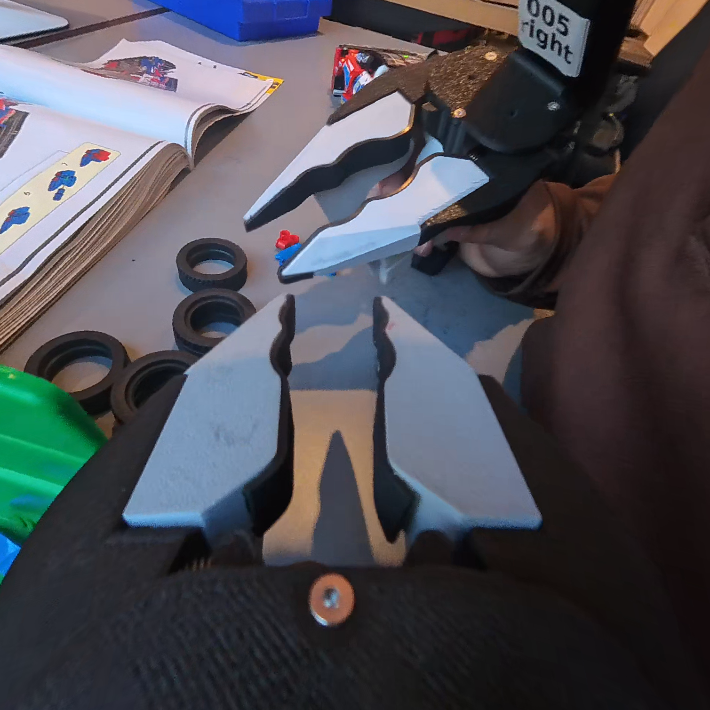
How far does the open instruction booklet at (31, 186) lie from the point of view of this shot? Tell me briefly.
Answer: Looks like 21.2 centimeters.
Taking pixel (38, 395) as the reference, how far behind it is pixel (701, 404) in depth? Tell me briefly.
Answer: Estimated 6.4 centimeters.
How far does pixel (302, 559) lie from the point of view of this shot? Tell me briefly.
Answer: Around 15.8 centimeters.
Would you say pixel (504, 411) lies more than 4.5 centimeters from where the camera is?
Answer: Yes
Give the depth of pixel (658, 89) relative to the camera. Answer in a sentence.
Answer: That's 103.9 centimeters.
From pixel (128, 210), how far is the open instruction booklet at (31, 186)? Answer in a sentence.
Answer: It's about 5.2 centimeters.
